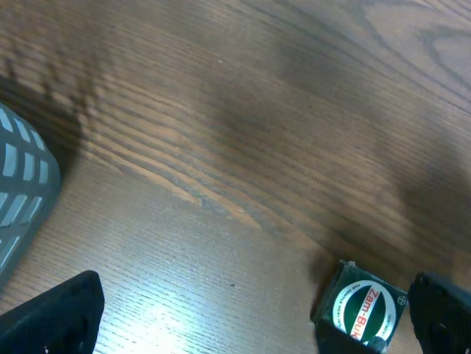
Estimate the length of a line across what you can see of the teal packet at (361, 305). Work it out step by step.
Physical size ≈ 6.5 cm
Edges: (326, 289), (398, 322)
Size in the image = sqrt((398 - 326)^2 + (322 - 289)^2) = 79 px
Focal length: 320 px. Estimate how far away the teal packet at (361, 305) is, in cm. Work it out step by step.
Depth = focal length * physical size / size in the image = 320 * 6.5 / 79 = 26.3 cm
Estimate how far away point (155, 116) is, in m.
0.299
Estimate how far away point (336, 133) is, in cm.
31.4
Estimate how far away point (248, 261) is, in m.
0.289
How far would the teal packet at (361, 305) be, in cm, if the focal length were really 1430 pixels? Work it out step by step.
Depth = focal length * physical size / size in the image = 1430 * 6.5 / 79 = 117.7 cm
